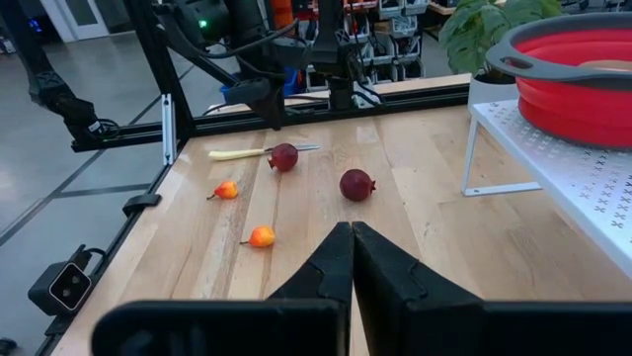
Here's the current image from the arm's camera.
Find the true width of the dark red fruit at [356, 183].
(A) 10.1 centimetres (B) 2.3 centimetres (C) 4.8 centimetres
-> C
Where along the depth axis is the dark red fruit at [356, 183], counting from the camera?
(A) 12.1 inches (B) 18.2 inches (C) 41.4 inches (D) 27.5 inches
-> B
